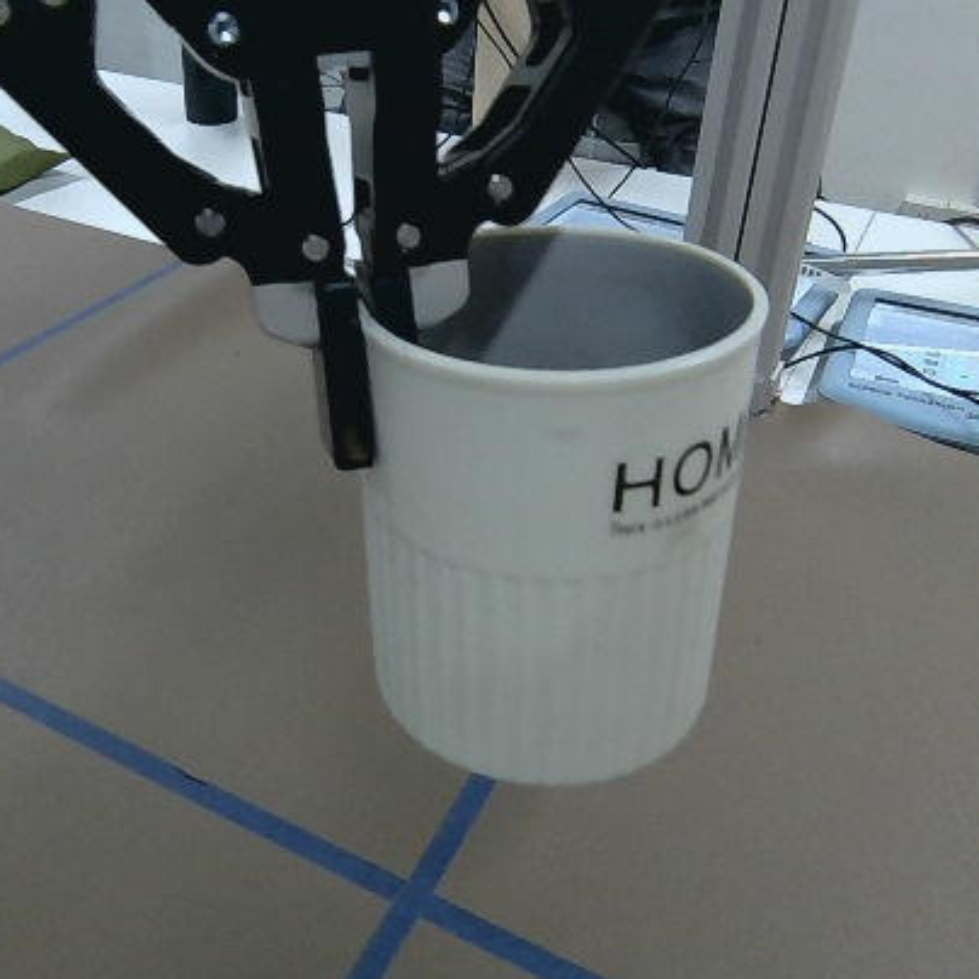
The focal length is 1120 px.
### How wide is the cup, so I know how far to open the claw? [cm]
7.4 cm.

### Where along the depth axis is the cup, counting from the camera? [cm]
20.3 cm.

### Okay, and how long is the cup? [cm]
11.8 cm.

